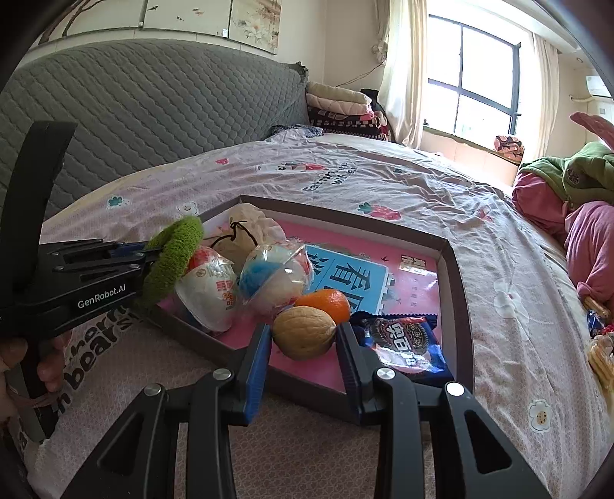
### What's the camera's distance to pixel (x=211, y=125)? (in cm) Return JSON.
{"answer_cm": 81.7}

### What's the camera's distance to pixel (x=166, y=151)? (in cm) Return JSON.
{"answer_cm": 66.2}

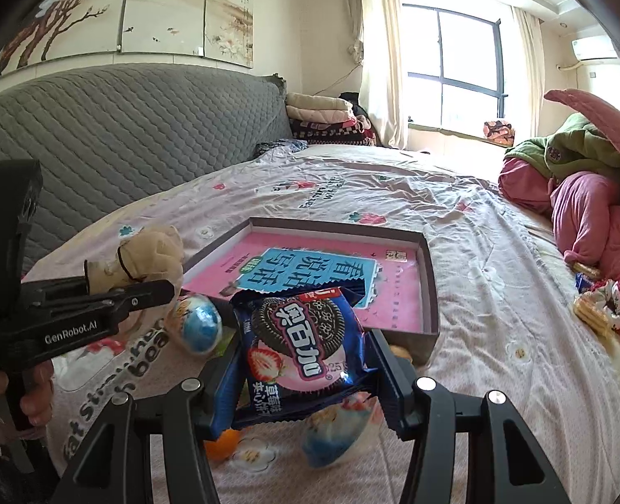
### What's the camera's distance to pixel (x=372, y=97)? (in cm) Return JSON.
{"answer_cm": 220.1}

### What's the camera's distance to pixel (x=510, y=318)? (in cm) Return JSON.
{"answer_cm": 22.8}

